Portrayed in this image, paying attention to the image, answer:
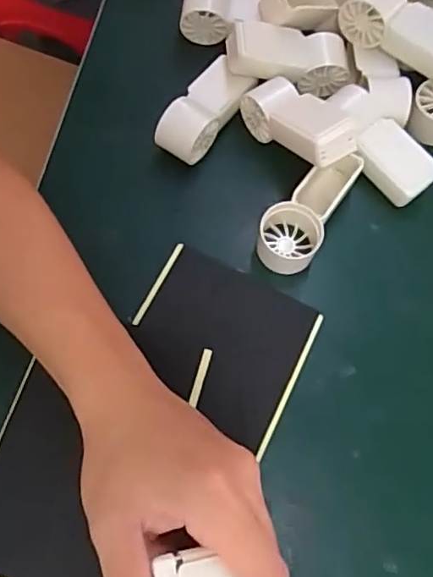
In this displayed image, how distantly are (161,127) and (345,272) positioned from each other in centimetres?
16.2

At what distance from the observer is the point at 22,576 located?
306 millimetres

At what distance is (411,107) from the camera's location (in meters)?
0.385

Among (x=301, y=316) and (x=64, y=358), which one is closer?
(x=64, y=358)

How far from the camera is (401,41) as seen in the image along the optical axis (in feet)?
1.253

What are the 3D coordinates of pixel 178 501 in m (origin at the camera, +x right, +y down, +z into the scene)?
(-0.016, 0.088, 0.242)

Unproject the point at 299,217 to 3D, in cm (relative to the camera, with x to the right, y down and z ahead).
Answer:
(5.8, -5.1, 37.8)

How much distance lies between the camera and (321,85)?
400 millimetres

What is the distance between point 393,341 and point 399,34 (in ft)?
0.710

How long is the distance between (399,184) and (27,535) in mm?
318

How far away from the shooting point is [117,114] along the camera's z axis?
1.363 ft

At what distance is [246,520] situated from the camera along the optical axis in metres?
0.239

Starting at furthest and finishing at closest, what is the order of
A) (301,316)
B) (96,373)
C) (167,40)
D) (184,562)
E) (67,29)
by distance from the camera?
(67,29) → (167,40) → (301,316) → (96,373) → (184,562)

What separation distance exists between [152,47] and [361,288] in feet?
0.898

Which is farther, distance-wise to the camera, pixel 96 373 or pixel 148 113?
pixel 148 113

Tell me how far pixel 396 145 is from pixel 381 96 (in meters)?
0.036

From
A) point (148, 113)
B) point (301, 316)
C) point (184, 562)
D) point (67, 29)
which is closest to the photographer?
point (184, 562)

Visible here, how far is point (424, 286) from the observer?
37.6cm

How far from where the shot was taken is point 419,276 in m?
0.377

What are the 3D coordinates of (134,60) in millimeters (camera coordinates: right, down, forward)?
(-73, -203, 456)

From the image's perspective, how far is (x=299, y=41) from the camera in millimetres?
383

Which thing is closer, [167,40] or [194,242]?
[194,242]

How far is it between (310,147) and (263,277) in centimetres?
9.1
